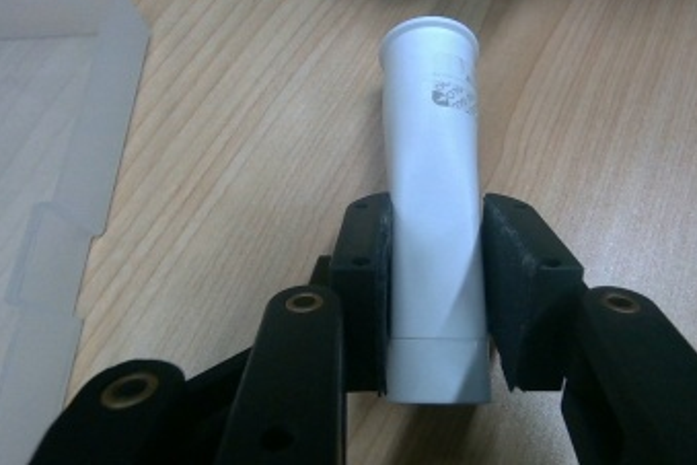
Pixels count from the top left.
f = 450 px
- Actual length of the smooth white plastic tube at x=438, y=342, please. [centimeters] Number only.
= 7.6
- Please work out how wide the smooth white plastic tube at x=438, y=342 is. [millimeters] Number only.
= 17
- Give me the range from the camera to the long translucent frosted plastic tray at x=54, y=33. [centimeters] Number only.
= 14.5
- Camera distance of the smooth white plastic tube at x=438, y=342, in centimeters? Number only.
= 7.9
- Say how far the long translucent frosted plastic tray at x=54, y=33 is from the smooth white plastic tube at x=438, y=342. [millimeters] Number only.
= 159
